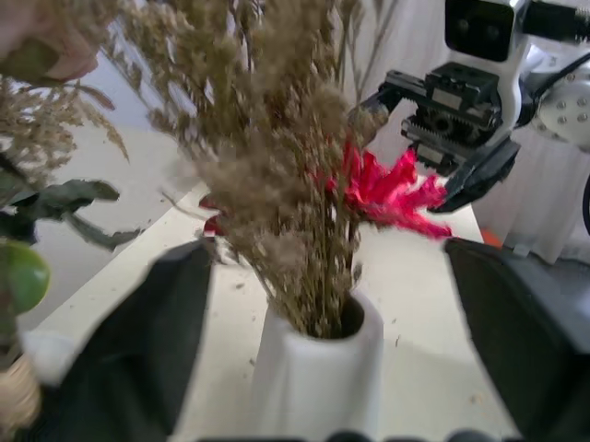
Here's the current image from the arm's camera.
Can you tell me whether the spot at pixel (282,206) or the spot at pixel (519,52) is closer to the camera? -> the spot at pixel (282,206)
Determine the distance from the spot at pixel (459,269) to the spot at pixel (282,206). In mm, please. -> 51 mm
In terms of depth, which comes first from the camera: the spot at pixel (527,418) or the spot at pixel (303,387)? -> the spot at pixel (527,418)
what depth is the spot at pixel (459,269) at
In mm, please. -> 98 mm
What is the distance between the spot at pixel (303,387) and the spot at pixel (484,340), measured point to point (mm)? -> 59 mm
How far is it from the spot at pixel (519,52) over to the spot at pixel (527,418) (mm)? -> 212 mm
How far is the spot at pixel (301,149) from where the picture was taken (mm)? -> 91 mm
